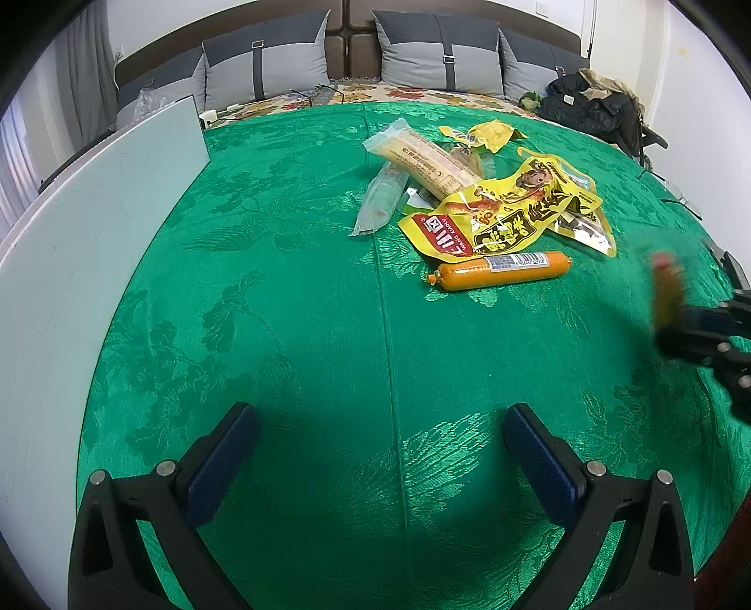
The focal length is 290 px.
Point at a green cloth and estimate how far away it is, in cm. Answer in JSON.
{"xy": [305, 329], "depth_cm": 14.2}
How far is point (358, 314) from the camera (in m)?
0.147
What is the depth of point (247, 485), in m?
0.097
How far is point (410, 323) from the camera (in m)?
0.143
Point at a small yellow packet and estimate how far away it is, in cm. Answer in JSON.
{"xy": [488, 134], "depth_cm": 28.0}
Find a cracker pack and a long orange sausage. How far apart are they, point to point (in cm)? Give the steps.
Cracker pack: at (423, 160), depth ≈ 18.8 cm
Long orange sausage: at (498, 270), depth ≈ 14.8 cm
Offset in the image plane ≈ 9.7 cm
Depth offset = 18.8 − 14.8 = 4.0 cm
Distance = √(offset in the image plane² + depth offset²) = √(9.7² + 4.0²) = 10.5 cm
